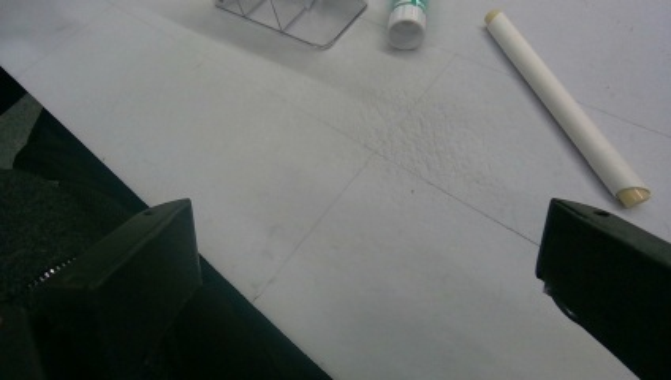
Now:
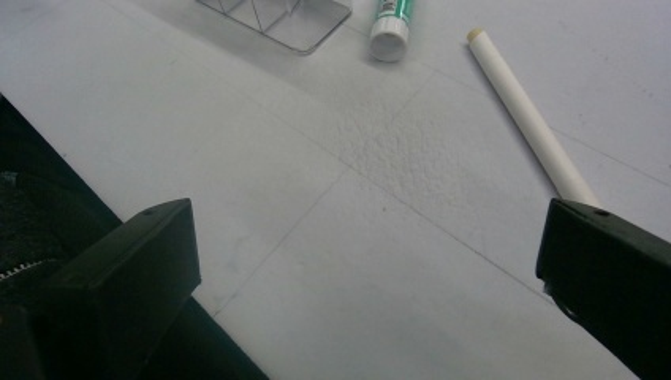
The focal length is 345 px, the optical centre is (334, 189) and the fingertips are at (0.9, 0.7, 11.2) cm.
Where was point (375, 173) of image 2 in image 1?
[401, 157]
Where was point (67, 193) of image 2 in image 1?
[106, 197]
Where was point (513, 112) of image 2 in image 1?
[537, 88]
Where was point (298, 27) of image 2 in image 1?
[316, 23]
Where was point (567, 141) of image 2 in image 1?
[595, 114]
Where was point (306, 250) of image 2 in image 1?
[338, 235]
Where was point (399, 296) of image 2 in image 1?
[432, 275]
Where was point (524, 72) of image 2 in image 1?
[545, 49]
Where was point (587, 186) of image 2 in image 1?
[620, 156]
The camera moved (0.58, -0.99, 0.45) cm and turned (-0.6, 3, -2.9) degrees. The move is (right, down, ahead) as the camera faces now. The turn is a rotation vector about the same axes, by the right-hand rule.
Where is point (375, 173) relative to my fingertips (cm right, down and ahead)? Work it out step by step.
Same point in image 1: (401, 157)
Lens distortion: small
With the camera's turn undone = (401, 157) rotated by (0.6, -3, 2.9) degrees = (384, 157)
Shift in y = 157 - 173 = -16 px
Pixels from centre = 157 - 189 = -32 px
Depth = (focal length * move down - pixels from centre * move ahead) / shift = (345 * (-0.99) - (-32) * 0.45) / (-16) = (-341.55 - (-14.4)) / (-16) = -327.15 / (-16) = 20.4 cm
Right of the camera = (x - centre x) * depth / focal length = (375 - 334) * 20.4 / 345 = 2.4 cm
Down from the camera = (y - centre y) * depth / focal length = (173 - 189) * 20.4 / 345 = -0.9 cm
Offset = (right, down, depth) - fingertips = (2.4, -0.9, 20.4) - (0.9, 0.7, 11.2) = (1.5, -1.6, 9.2) cm
If I closed now, would that point be between the fingertips? no
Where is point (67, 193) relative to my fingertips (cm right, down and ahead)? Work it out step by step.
Same point in image 1: (106, 197)
Lens distortion: small, but there's too little parallax to triangulate reliably
Estimated depth ~ 22.2 cm
Right of the camera ~ -17.4 cm
Down from the camera ~ 0.3 cm
Offset = (right, down, depth) - fingertips = (-17.4, 0.3, 22.2) - (0.9, 0.7, 11.2) = (-18.3, -0.4, 11.0) cm
If I closed now, would that point be between the fingertips? no
